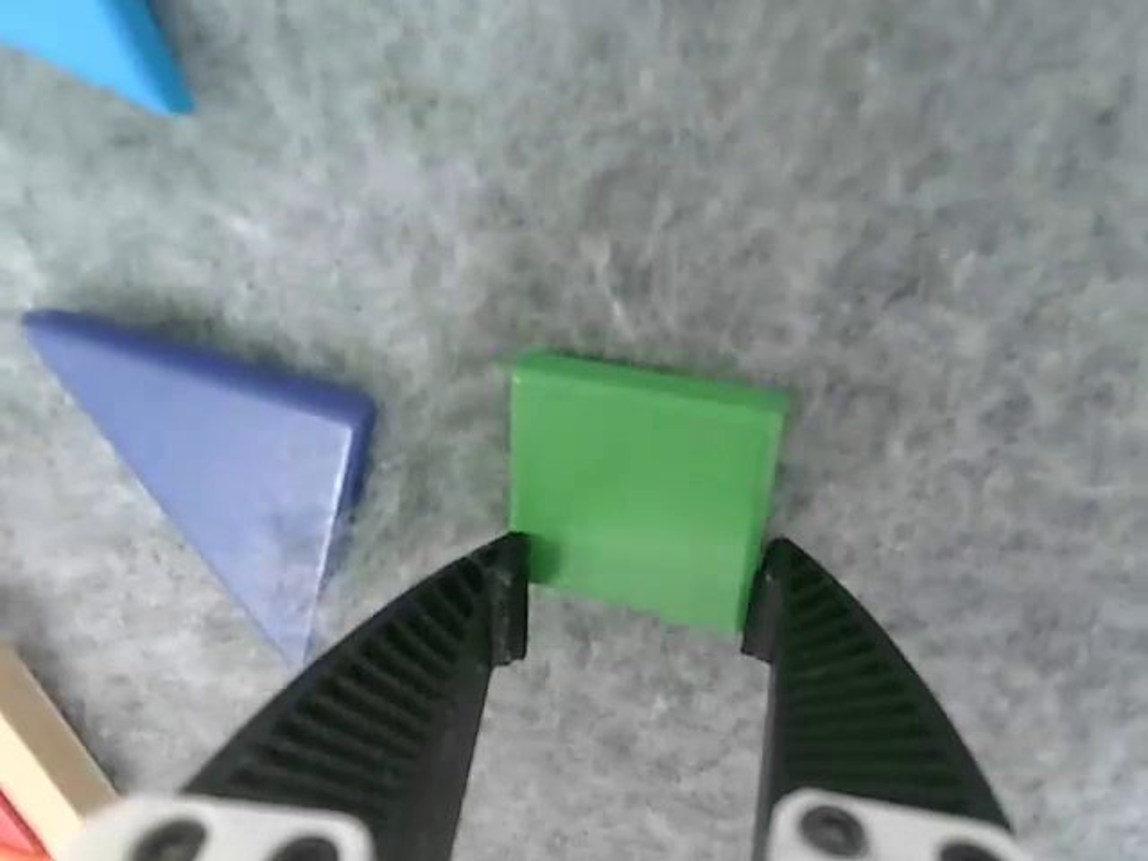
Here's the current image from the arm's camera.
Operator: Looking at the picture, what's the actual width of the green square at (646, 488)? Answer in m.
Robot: Best guess: 0.035 m.
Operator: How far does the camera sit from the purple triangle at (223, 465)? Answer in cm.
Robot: About 11.4 cm from the camera.
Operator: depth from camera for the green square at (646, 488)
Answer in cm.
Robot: The green square at (646, 488) sits about 10.7 cm away.
